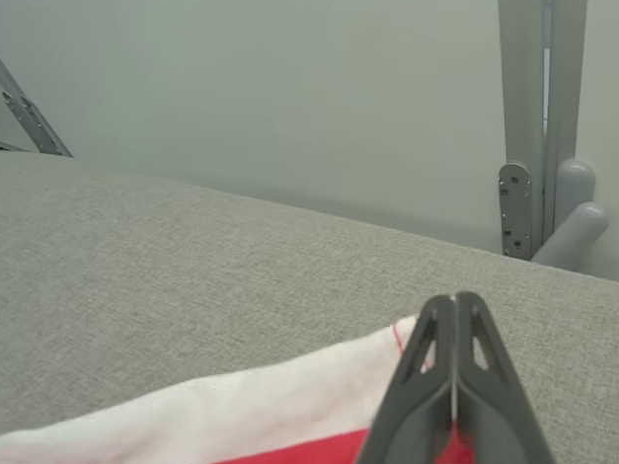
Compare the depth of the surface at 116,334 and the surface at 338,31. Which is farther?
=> the surface at 338,31
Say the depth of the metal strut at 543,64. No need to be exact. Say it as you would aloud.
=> forty-one centimetres
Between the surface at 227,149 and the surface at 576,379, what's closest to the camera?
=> the surface at 576,379
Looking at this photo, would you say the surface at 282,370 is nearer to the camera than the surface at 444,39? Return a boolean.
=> true
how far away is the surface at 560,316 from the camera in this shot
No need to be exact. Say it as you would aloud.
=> twenty centimetres
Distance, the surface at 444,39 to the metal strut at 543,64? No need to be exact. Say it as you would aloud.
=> nine centimetres
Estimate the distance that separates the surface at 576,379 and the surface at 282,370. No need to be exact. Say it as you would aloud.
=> twelve centimetres
